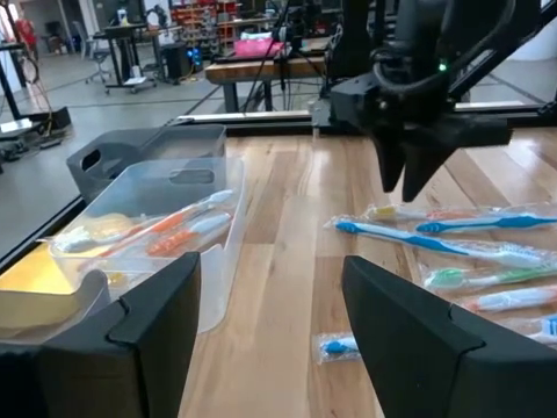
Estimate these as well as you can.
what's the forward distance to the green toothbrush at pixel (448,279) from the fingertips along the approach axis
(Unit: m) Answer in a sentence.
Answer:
The approach-axis offset between the TCP and the green toothbrush at pixel (448,279) is 0.185 metres.
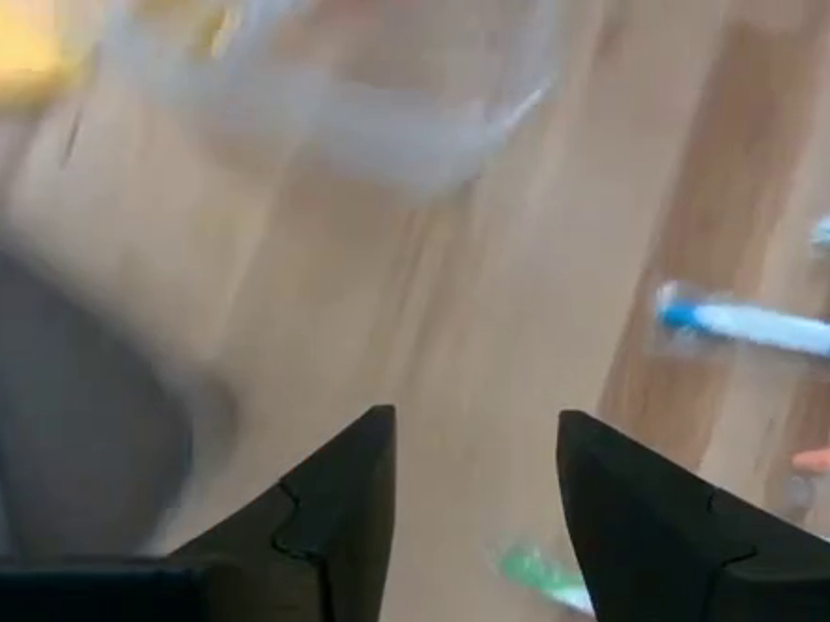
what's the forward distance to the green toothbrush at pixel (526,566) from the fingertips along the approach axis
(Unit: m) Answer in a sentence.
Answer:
The approach-axis offset between the TCP and the green toothbrush at pixel (526,566) is 0.076 metres.
